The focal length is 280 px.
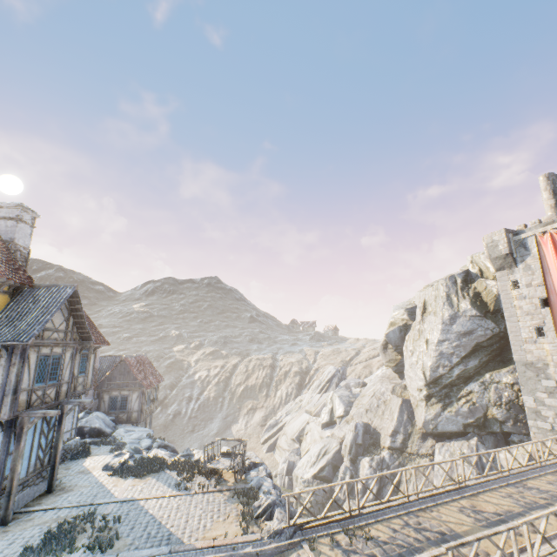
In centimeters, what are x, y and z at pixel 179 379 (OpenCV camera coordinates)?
(-2175, 2213, 6131)

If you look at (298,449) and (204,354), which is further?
(204,354)

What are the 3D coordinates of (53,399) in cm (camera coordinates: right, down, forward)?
(-1129, 605, 1398)

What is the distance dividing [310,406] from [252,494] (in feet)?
107

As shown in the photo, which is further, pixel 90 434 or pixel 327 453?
pixel 327 453

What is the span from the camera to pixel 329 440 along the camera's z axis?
3325cm

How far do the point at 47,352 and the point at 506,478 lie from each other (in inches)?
916

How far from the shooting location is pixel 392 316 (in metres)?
35.8

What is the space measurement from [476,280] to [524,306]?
20.8 feet

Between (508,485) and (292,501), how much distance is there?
21522mm

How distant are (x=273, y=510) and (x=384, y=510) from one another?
4.49 m

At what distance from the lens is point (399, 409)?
95.6 ft

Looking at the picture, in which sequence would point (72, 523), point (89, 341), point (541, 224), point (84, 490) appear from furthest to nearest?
point (541, 224)
point (89, 341)
point (84, 490)
point (72, 523)

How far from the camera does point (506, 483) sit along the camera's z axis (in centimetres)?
1316

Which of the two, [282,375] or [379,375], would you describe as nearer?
[379,375]

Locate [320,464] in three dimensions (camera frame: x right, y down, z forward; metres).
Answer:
(4.51, 19.85, 29.75)

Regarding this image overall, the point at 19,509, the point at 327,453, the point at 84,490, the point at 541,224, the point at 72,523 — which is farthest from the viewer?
the point at 327,453

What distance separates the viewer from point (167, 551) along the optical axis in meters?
9.22

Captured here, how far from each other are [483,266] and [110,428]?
116ft

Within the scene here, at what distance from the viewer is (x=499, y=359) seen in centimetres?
2238

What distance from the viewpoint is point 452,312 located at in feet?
81.5

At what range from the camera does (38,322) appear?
41.5ft

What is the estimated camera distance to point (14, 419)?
11.9 m
